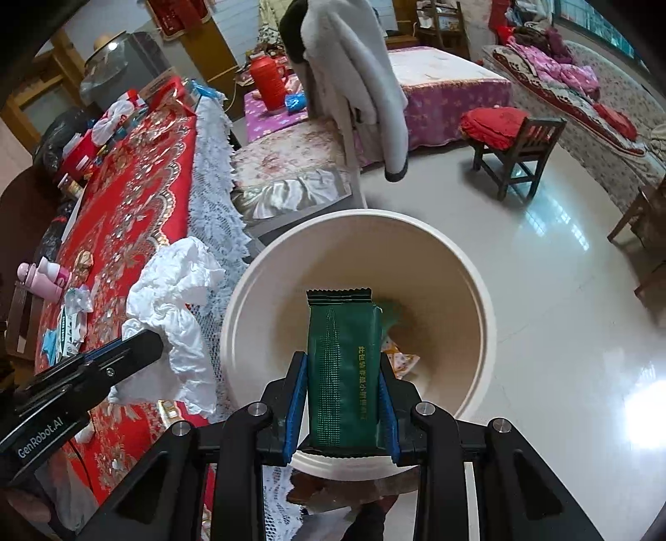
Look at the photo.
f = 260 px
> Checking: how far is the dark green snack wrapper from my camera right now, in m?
The estimated depth of the dark green snack wrapper from the camera is 0.105 m.
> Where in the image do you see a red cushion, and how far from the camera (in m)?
[512, 137], 0.710 m
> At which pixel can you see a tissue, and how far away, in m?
[175, 308], 0.126 m
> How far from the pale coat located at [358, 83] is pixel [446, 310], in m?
Taking depth into account, pixel [446, 310] and the pale coat located at [358, 83] are 0.466 m apart.
